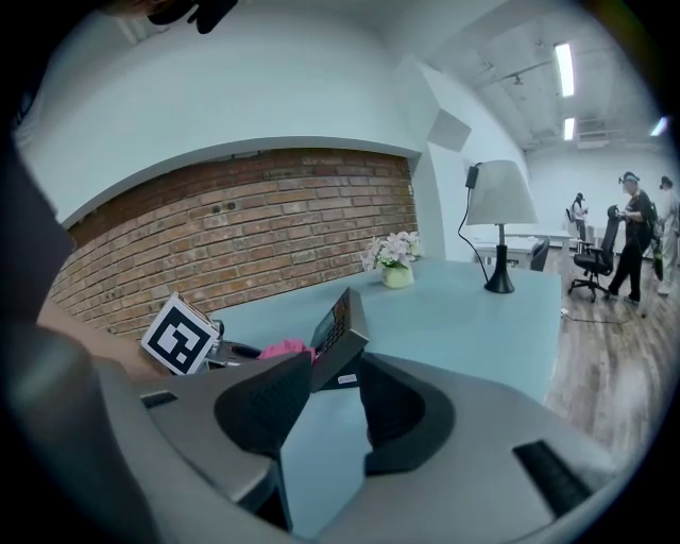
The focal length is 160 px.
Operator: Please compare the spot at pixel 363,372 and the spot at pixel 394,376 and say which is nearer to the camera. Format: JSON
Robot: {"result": "spot at pixel 394,376"}
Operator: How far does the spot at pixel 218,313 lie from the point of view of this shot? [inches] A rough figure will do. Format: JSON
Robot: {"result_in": 22}
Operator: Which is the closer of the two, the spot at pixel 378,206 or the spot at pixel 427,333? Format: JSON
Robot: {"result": "spot at pixel 427,333"}
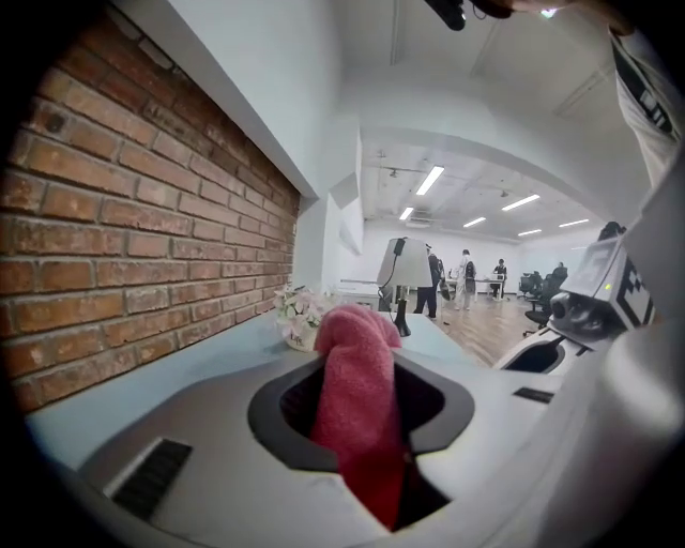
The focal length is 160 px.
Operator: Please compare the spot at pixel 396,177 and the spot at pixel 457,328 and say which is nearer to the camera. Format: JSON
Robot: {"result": "spot at pixel 457,328"}
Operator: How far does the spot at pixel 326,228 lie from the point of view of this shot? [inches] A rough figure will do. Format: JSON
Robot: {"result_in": 39}
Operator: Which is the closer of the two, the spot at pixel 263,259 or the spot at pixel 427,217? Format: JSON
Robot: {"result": "spot at pixel 263,259"}
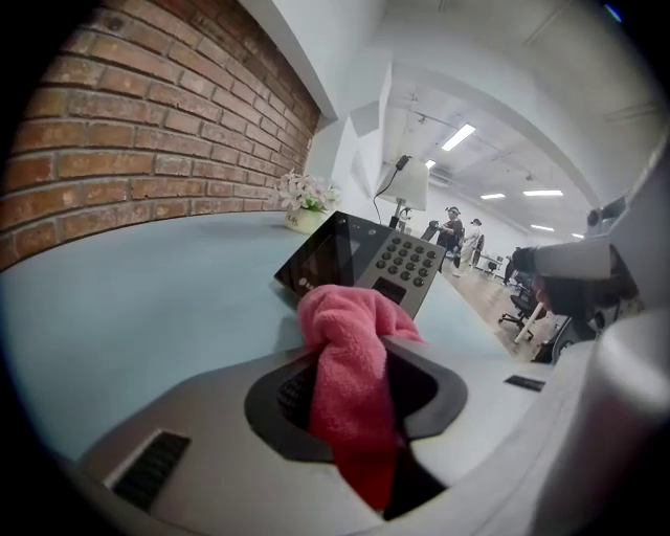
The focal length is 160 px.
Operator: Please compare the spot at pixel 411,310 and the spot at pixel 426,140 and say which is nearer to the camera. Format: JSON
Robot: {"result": "spot at pixel 411,310"}
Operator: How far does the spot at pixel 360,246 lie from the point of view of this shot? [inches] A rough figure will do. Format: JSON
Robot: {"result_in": 7}
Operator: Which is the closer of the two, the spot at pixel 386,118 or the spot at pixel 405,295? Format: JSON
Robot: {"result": "spot at pixel 405,295"}
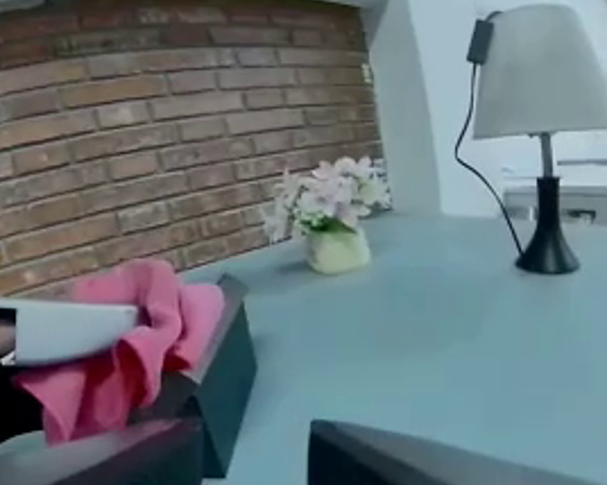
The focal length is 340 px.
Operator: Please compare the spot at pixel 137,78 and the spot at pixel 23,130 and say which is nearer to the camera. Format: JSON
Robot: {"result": "spot at pixel 23,130"}
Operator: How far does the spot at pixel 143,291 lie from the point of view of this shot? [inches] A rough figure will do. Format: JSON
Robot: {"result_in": 7}
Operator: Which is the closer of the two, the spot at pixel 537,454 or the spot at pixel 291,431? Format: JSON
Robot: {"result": "spot at pixel 537,454"}
